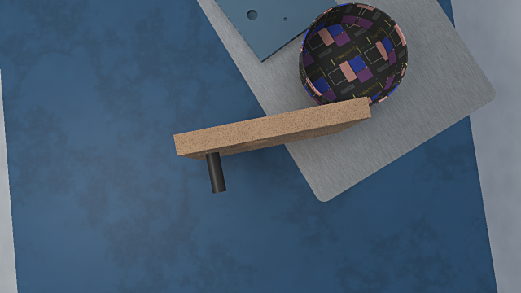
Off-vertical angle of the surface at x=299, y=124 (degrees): 90°
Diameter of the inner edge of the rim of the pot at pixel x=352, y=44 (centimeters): 14 cm
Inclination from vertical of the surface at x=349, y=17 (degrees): 5°
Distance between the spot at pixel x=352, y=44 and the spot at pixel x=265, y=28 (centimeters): 13 cm
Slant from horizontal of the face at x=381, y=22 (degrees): 88°
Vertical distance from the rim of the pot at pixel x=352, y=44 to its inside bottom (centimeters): 6 cm
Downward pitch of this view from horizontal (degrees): 86°
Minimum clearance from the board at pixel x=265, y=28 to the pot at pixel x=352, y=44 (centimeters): 1 cm
